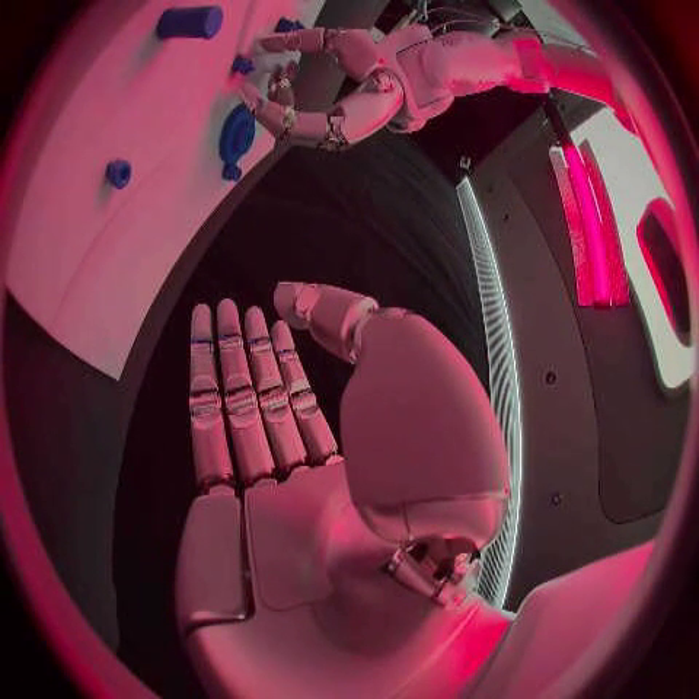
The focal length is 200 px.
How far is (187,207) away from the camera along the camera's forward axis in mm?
147

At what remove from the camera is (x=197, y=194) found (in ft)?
0.505

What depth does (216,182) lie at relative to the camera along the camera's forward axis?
0.587 ft
